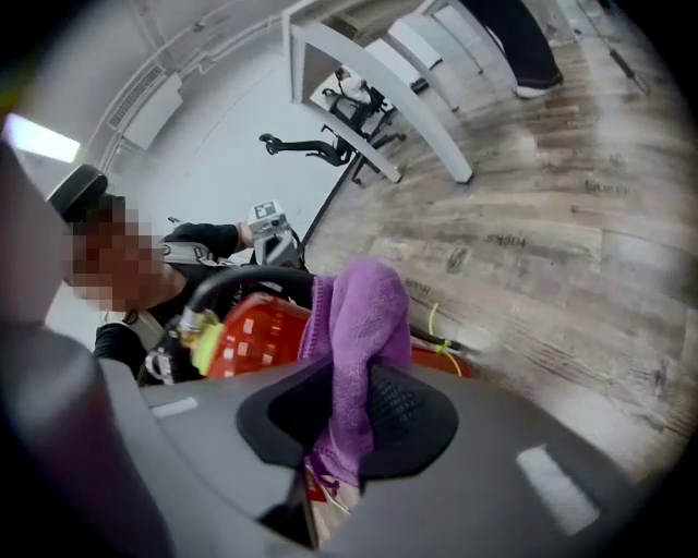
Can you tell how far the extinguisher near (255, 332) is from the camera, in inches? 4.5
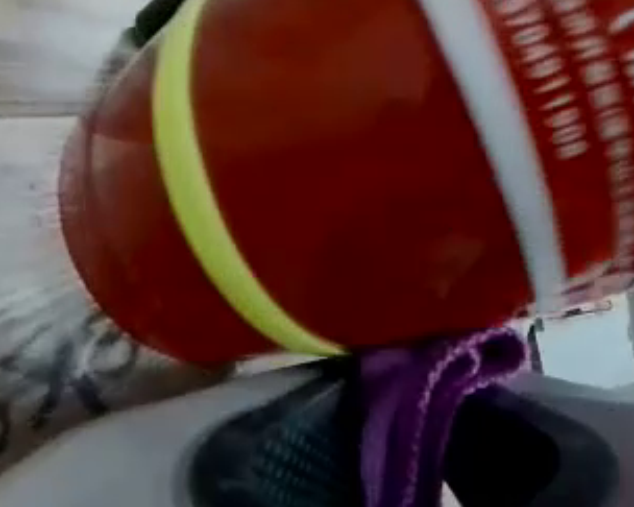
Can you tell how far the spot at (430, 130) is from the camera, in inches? 1.5
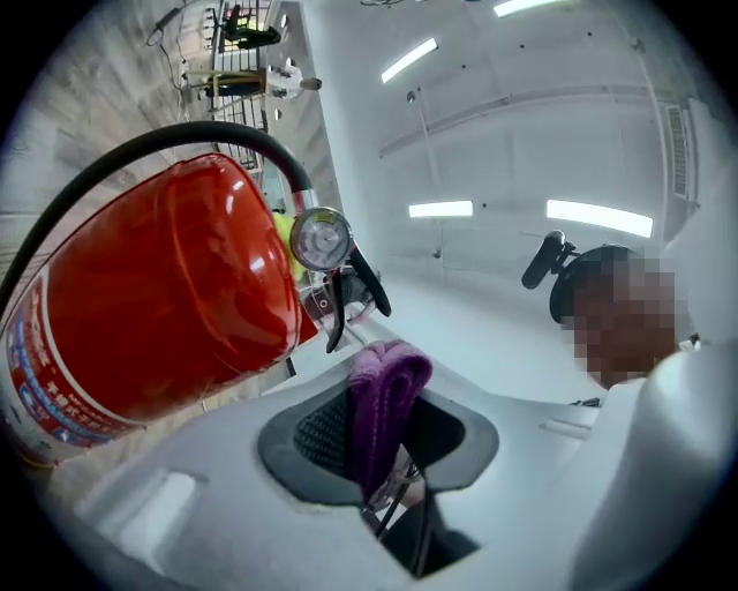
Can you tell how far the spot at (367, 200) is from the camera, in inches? 146.3
